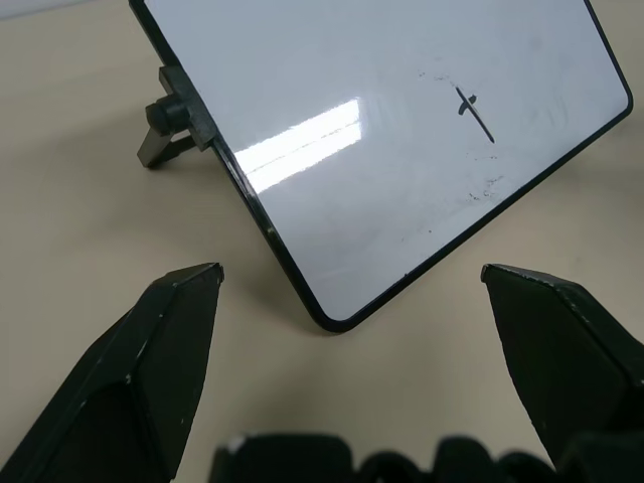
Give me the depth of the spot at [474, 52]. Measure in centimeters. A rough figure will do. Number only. 19
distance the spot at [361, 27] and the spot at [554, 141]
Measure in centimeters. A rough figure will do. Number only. 13
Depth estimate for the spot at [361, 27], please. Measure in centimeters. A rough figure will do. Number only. 16
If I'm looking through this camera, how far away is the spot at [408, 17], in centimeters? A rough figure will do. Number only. 18
